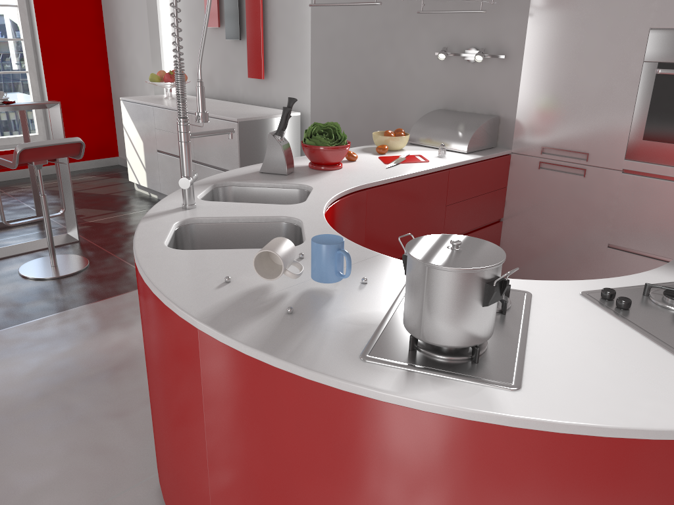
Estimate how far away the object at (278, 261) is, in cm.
144.0
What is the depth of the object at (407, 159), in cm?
292.3
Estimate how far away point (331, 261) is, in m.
1.38
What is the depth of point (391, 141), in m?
3.14
